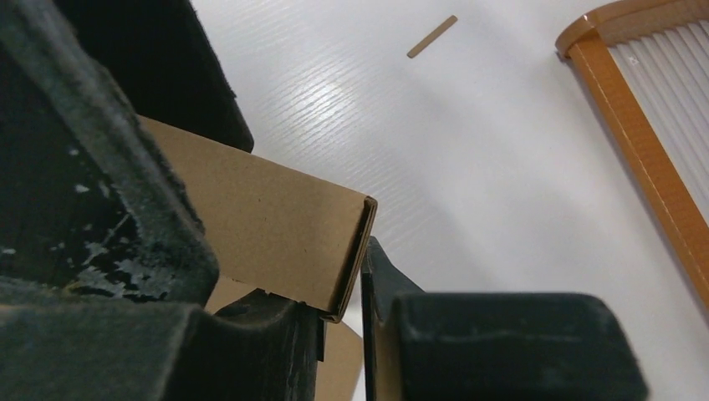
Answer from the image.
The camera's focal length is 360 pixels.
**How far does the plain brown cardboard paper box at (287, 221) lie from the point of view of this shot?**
8.5 cm

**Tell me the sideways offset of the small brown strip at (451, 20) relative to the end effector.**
right: 7.0 cm

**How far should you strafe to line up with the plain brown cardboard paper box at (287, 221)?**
left: 1.1 cm

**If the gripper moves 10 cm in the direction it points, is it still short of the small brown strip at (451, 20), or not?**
yes

